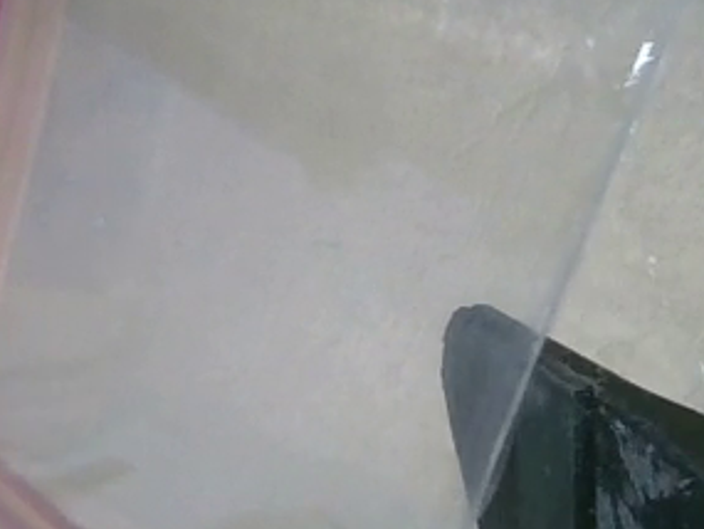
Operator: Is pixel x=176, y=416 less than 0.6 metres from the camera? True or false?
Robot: true
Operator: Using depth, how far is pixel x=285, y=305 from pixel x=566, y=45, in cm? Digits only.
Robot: 10.8
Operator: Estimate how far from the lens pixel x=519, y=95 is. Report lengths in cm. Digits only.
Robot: 27.6
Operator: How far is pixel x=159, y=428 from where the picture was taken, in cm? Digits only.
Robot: 35.2
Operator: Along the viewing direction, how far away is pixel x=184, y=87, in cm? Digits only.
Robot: 33.1
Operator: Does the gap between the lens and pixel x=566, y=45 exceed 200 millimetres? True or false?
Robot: true
